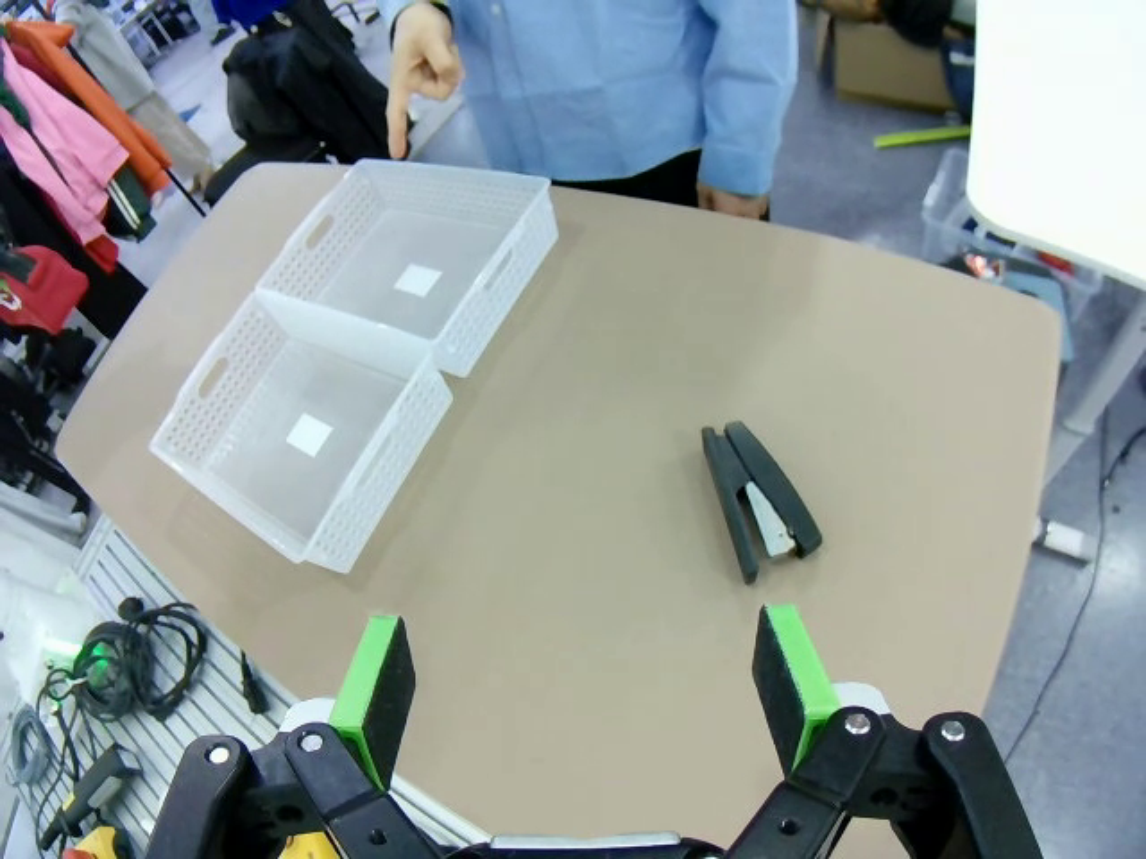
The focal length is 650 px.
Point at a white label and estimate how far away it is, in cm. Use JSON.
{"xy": [308, 437], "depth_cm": 63.4}
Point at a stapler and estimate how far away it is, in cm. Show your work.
Pixel: (749, 478)
Endpoints: (723, 506), (791, 485)
Apparent size = √((791 − 723)² + (506 − 485)²) = 71 px
Real size ≈ 5.3 cm
Distance from the camera = focal length × real size ÷ apparent size = 650 × 5.3 ÷ 71 = 48.5 cm
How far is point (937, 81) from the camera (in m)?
1.703
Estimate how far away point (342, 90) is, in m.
1.947
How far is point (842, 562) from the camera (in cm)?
44.2
